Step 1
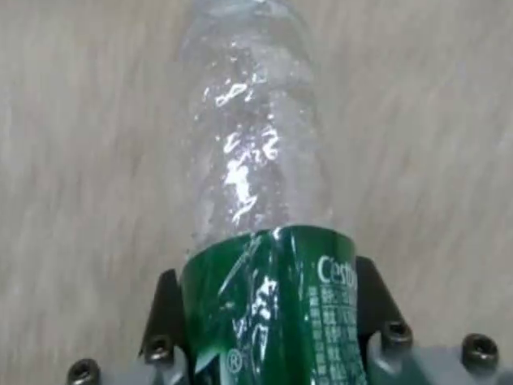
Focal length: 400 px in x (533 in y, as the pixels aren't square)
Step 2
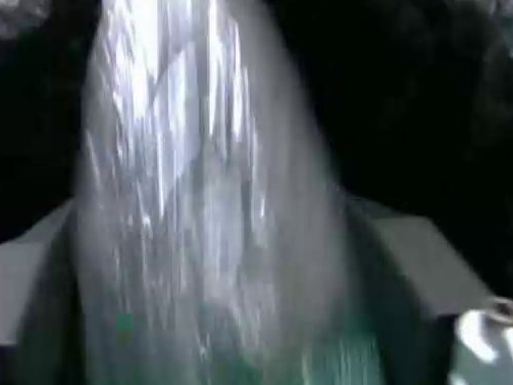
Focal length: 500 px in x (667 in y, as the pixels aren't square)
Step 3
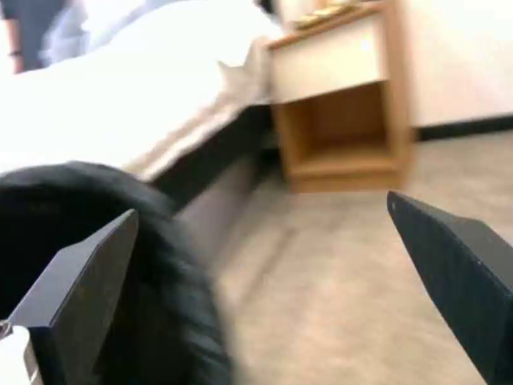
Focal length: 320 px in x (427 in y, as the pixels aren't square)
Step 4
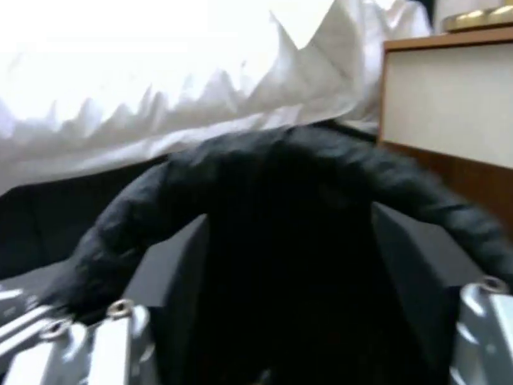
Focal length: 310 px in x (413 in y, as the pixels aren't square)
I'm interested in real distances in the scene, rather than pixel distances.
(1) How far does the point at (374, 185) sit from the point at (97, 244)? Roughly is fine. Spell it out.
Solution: fourteen centimetres
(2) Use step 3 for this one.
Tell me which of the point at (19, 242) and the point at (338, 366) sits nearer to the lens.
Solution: the point at (19, 242)
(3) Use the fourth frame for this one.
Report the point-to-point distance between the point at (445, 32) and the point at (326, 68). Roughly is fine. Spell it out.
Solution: twenty-four centimetres
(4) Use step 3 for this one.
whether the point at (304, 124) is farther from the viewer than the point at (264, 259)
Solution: yep
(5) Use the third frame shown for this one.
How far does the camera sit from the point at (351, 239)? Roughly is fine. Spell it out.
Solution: eighty-nine centimetres
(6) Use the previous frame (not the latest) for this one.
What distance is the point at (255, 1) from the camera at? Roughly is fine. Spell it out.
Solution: one hundred twenty-five centimetres
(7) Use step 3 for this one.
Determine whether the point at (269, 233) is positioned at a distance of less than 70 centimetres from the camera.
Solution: nope
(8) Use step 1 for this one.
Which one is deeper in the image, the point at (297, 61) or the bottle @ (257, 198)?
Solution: the point at (297, 61)
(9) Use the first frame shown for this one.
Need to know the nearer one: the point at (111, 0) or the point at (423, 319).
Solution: the point at (423, 319)
